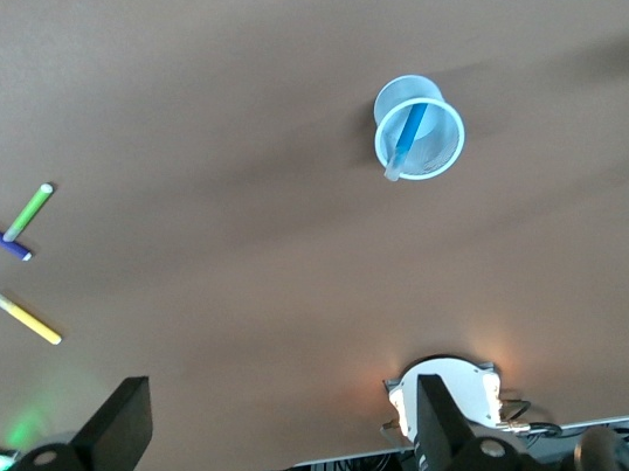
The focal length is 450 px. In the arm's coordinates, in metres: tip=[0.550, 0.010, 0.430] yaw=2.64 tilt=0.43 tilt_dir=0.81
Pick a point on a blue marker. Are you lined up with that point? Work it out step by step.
Blue marker: pixel (410, 133)
Where the gripper would land: (341, 81)
Error right in the image: about 0.079 m
Error up in the image: about -0.039 m
Image right, in the arm's axes = (cos(yaw), sin(yaw)) = (cos(2.64), sin(2.64)) = (-0.877, 0.481)
Image up, in the arm's axes = (-sin(yaw), cos(yaw)) = (-0.481, -0.877)
Move = error right * image right + error up * image up = 0.079 * (-0.877, 0.481) + (-0.039) * (-0.481, -0.877) = (-0.051, 0.072) m
Target = tip + move = (0.550, 0.010) + (-0.051, 0.072) = (0.499, 0.082) m
Distance to move = sqrt((-0.051)^2 + 0.072^2) = 0.088 m
Lined up (within 0.02 m)? 0.088 >= 0.02, so no
